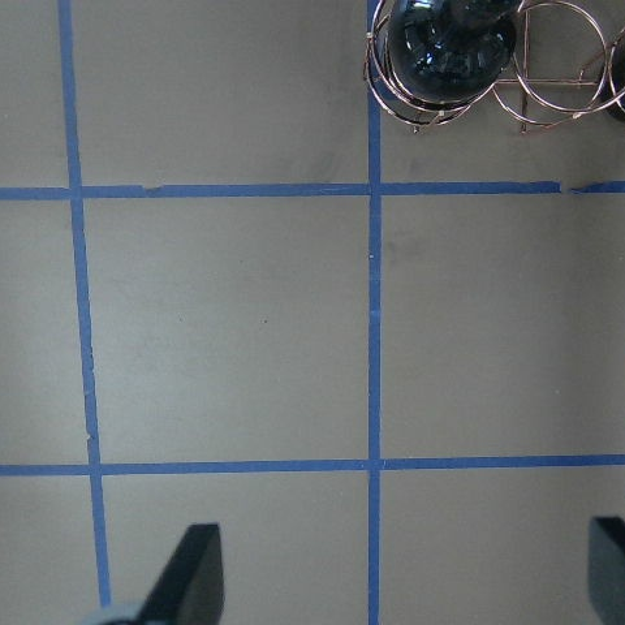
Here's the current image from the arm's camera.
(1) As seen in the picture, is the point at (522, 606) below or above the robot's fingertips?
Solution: Below
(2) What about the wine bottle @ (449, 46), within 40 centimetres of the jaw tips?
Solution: Yes
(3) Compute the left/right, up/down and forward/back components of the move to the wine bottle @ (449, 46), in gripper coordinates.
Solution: Right 3.6 centimetres, up 18.0 centimetres and forward 16.4 centimetres
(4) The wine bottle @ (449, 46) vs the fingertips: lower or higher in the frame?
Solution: Higher
